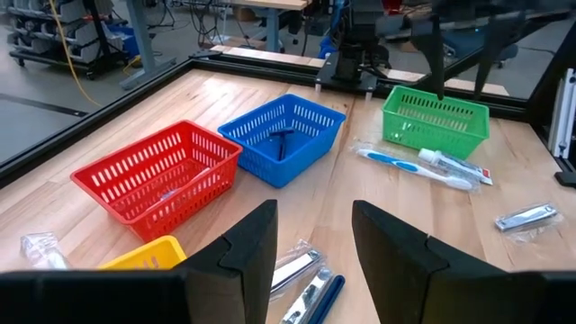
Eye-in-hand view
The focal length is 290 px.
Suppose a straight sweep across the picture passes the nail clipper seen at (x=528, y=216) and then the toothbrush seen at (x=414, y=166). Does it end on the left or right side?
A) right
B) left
B

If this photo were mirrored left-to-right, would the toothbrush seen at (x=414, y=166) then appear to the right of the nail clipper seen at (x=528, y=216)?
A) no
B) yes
B

